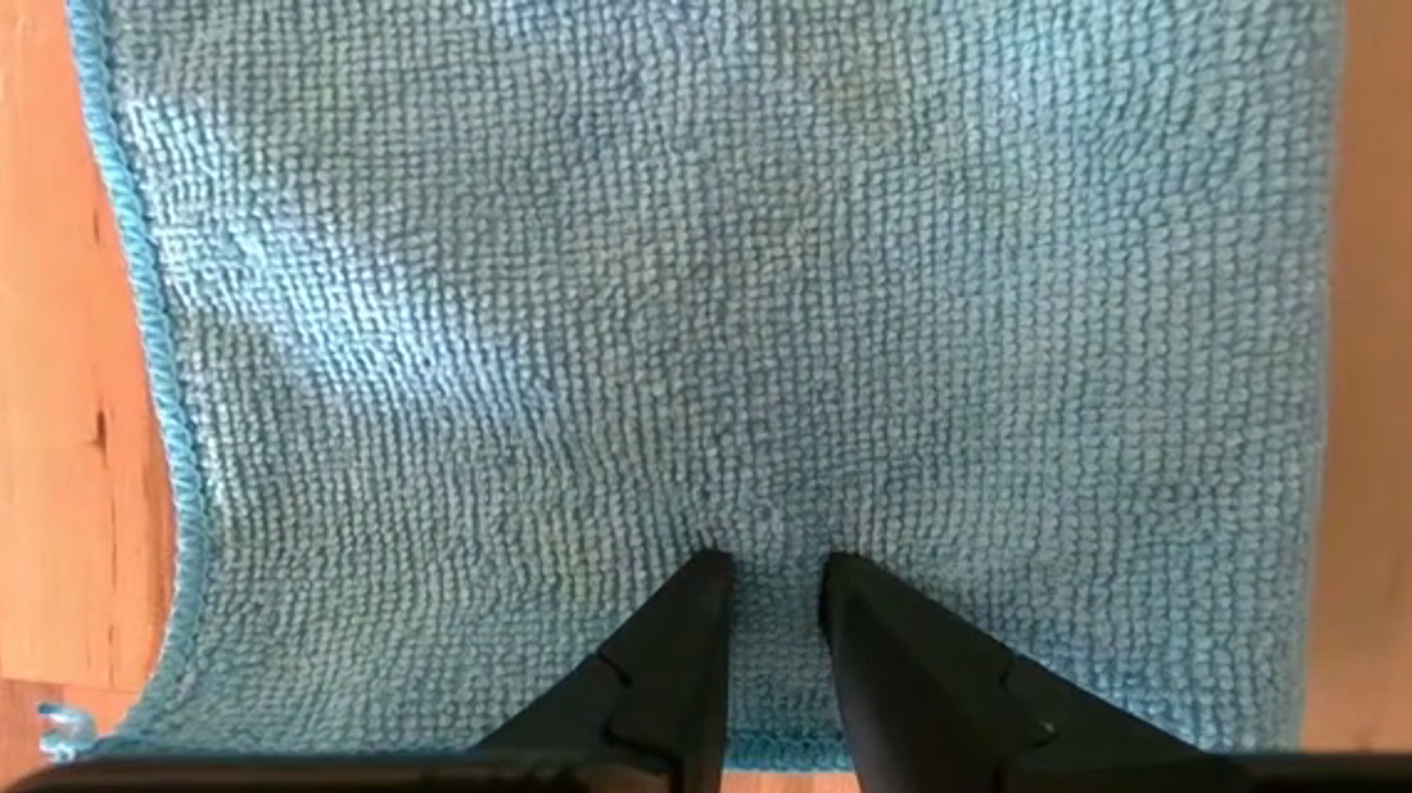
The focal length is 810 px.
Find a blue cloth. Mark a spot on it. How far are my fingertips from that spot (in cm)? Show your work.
Where the fingertips would meet: pixel (793, 594), depth ≈ 11.0 cm
Blue cloth: pixel (632, 281), depth ≈ 9.8 cm
Ahead = object depth - fingertip depth = 9.8 - 11.0 = -1.2 cm
Right of the fingertips ≈ -2.1 cm
Down from the fingertips ≈ -4.0 cm
Distance = √(ahead² + right² + down²) = √((-1.2)² + (-2.1)² + (-4.0)²) = 4.7 cm
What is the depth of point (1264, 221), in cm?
9.0
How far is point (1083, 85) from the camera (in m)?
0.09
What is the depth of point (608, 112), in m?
0.10
